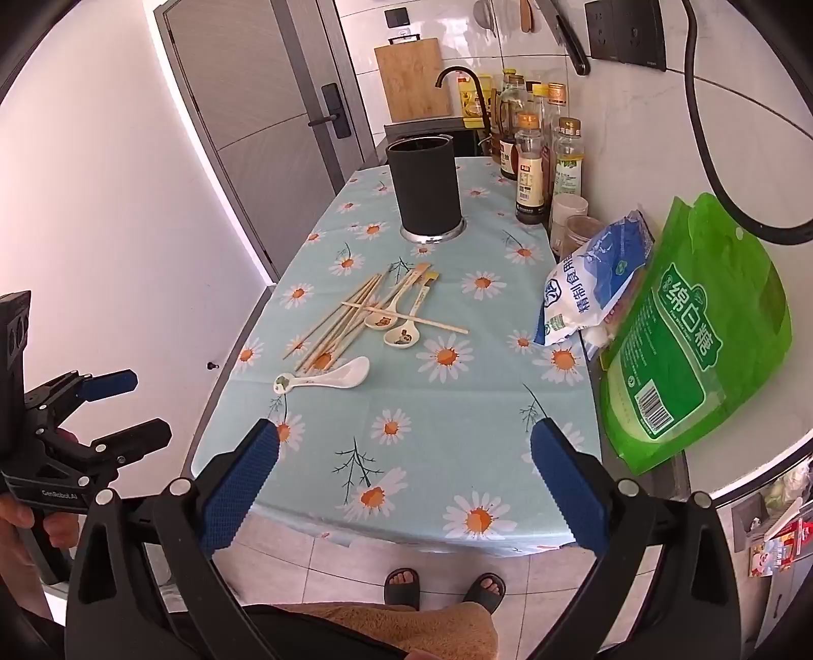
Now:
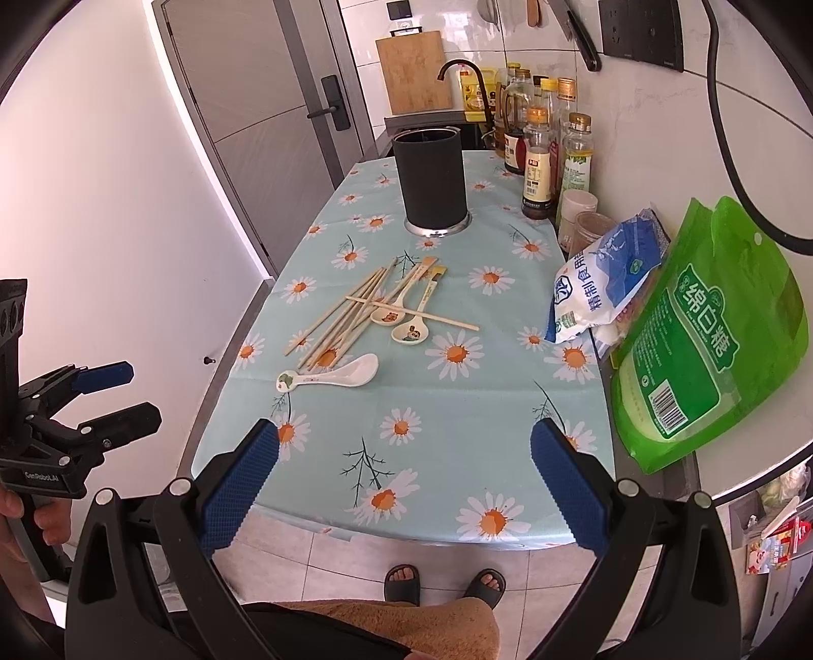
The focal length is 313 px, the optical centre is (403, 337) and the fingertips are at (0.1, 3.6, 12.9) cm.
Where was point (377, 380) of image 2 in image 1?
[369, 382]
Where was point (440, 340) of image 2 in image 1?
[431, 344]
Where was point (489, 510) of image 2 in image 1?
[475, 508]
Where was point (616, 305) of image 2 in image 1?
[603, 306]
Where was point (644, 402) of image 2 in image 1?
[631, 403]
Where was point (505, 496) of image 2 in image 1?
[491, 495]
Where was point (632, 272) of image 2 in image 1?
[617, 274]
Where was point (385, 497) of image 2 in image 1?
[374, 494]
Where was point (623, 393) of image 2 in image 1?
[611, 394]
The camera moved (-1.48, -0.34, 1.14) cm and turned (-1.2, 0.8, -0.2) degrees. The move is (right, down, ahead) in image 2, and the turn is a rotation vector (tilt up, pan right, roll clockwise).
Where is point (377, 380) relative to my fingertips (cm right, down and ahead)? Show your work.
Match in image 1: (369, 382)
Lens distortion: small
Without the rotation = (369, 382) rotated by (1.2, -0.8, 0.2) degrees = (365, 375)
Parallax in x = 365 - 377 = -12 px
Pixels from centre = 365 - 403 = -38 px
Depth = (focal length * move right - pixels from centre * move ahead) / parallax = (313 * (-1.48) - (-38) * 1.14) / (-12) = (-463.24 - (-43.32)) / (-12) = -419.92 / (-12) = 35.0 cm
Right of the camera = (x - centre x) * depth / focal length = (377 - 403) * 35.0 / 313 = -2.9 cm
Down from the camera = (y - centre y) * depth / focal length = (380 - 337) * 35.0 / 313 = 4.8 cm
Offset = (right, down, depth) - fingertips = (-2.9, 4.8, 35.0) - (0.1, 3.6, 12.9) = (-3.0, 1.2, 22.1) cm
Would closing now pinch that exact spot? no
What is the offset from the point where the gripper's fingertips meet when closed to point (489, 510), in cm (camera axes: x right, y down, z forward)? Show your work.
Match in image 1: (475, 508)
Lens distortion: too large to triangulate
Depth ≈ 23.6 cm
Right of the camera ≈ 7.5 cm
Down from the camera ≈ 15.2 cm
Offset = (right, down, depth) - fingertips = (7.5, 15.2, 23.6) - (0.1, 3.6, 12.9) = (7.4, 11.6, 10.7) cm
Would closing now pinch that exact spot? no
